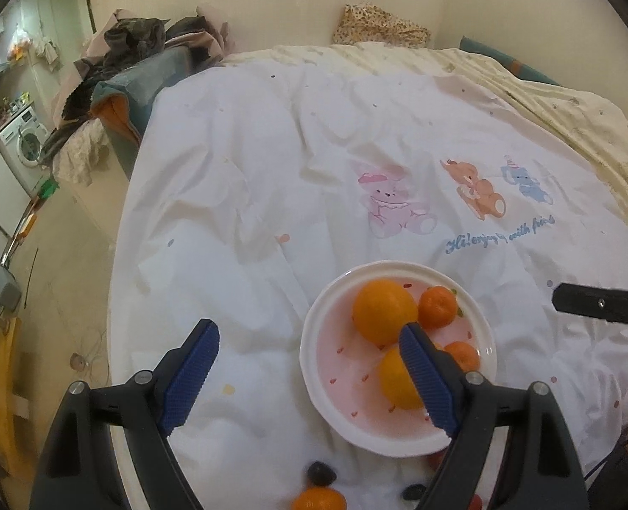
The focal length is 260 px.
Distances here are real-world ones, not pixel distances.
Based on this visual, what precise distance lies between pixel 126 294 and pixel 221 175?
209 mm

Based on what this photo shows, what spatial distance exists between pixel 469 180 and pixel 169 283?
463 mm

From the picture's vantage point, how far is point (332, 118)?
45.9 centimetres

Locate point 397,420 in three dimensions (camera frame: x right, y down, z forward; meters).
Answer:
(0.075, 0.148, 0.191)

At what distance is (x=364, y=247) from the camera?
301 mm

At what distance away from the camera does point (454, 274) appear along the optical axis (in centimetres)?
28.1

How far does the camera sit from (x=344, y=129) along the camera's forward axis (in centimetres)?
44.2

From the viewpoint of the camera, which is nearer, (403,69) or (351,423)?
(351,423)

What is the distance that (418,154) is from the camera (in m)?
0.402

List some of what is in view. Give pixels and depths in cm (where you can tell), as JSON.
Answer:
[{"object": "mandarin", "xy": [319, 508]}, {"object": "patterned pillow", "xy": [383, 26]}, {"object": "white plate", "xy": [319, 321], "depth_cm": 23.3}, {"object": "washing machine", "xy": [25, 141]}, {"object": "dark fruit", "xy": [321, 474], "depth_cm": 15.0}]

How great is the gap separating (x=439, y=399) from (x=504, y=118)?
0.834 m

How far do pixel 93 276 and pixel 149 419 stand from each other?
120.6cm

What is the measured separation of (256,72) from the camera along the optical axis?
575 millimetres

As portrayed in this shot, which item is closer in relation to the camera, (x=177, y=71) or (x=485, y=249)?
(x=485, y=249)

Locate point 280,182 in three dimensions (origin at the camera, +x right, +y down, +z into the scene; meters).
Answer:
(-0.046, -0.100, 0.351)

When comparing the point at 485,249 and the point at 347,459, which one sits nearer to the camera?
the point at 347,459

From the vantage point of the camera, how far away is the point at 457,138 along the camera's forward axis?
448mm

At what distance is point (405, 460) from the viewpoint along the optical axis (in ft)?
0.548
